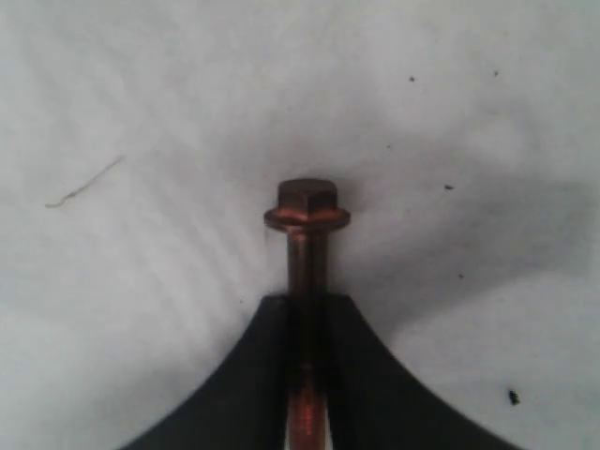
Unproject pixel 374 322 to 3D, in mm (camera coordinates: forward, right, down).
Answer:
(124, 20, 31)

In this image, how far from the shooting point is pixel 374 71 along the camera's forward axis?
0.111 m

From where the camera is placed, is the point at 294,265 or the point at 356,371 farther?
the point at 294,265

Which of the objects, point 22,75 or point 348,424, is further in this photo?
point 22,75

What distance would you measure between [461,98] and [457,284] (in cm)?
4.8

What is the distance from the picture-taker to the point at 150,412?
124 mm

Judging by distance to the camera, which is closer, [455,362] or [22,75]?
[22,75]

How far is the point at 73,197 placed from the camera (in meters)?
0.112

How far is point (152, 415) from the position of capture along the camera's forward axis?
0.125m

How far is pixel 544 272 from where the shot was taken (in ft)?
0.407

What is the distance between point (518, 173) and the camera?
0.387 ft

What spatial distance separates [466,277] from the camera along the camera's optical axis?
123mm

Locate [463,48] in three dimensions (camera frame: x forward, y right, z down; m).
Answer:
(0.111, 0.039, -0.037)

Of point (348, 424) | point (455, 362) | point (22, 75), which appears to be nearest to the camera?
point (348, 424)

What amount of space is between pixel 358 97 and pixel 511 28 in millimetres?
39

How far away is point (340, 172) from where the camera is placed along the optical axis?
0.115 metres

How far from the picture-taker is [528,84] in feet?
0.373

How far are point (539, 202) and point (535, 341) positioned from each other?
39 mm

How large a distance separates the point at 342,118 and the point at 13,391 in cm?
11.0

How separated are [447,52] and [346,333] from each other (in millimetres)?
70

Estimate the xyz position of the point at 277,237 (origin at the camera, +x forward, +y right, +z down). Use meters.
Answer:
(0.117, -0.006, 0.008)

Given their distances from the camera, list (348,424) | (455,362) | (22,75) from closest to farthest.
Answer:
(348,424) → (22,75) → (455,362)

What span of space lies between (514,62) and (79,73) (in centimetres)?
10.2
